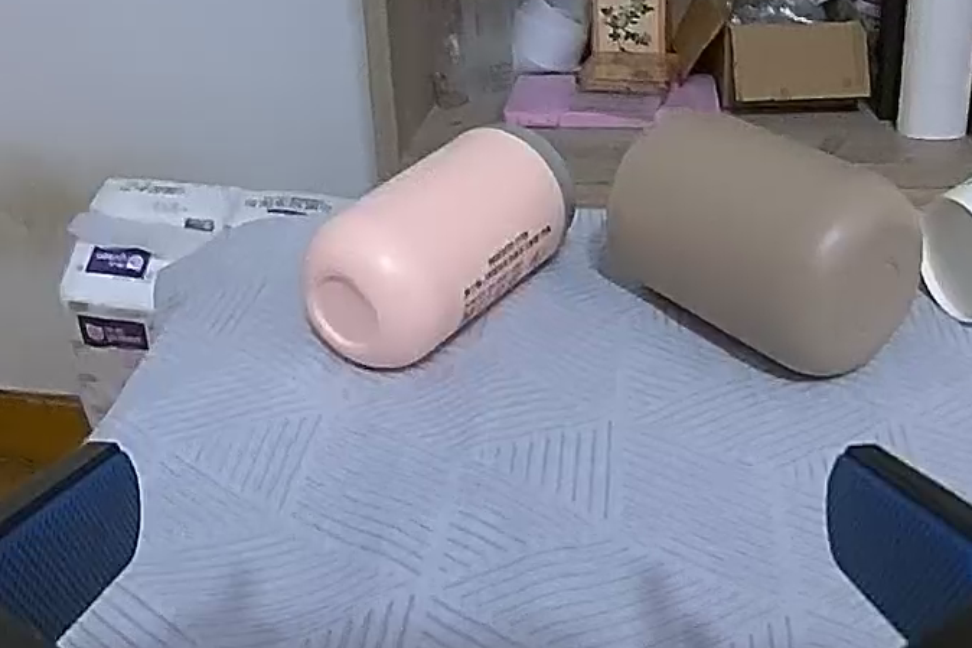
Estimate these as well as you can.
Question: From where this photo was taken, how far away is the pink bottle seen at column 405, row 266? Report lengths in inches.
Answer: I'd say 14.5 inches.

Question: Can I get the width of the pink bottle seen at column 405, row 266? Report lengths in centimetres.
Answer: I'd put it at 5.9 centimetres.

